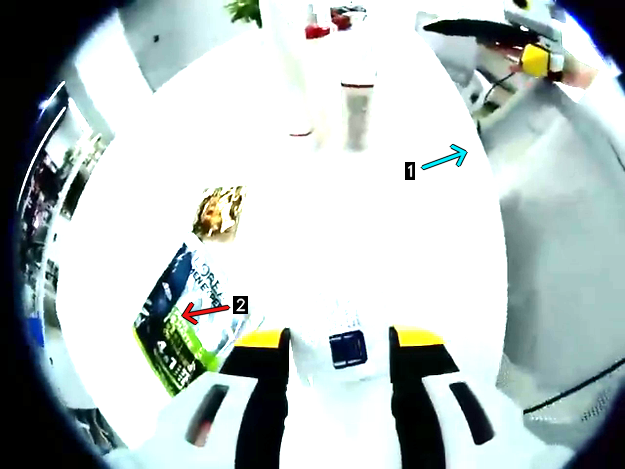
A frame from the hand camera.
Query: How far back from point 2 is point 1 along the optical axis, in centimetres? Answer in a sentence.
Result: Taking point 2 as the reference, point 1 is farther away by 5.8 cm.
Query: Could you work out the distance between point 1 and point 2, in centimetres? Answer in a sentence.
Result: The actual distance between point 1 and point 2 is close to 36.4 cm.
